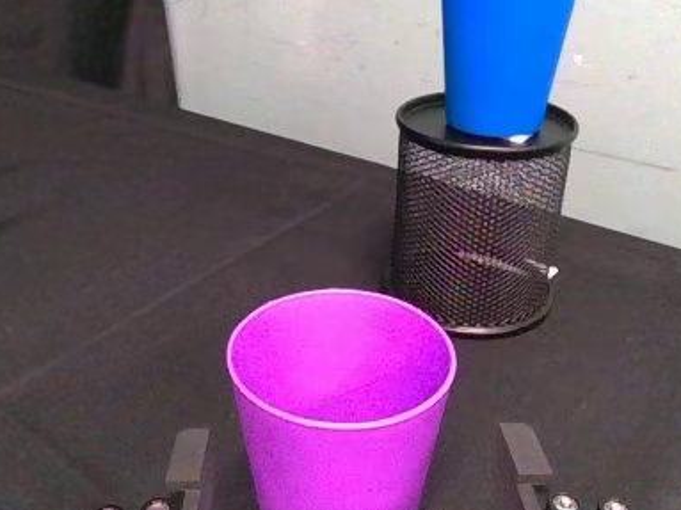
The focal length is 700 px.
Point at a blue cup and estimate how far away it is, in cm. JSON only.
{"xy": [512, 34], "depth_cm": 28.7}
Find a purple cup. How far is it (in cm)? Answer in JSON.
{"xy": [344, 439], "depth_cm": 16.4}
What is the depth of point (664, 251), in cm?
41.9
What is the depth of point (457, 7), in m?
0.295
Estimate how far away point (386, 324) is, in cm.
22.0
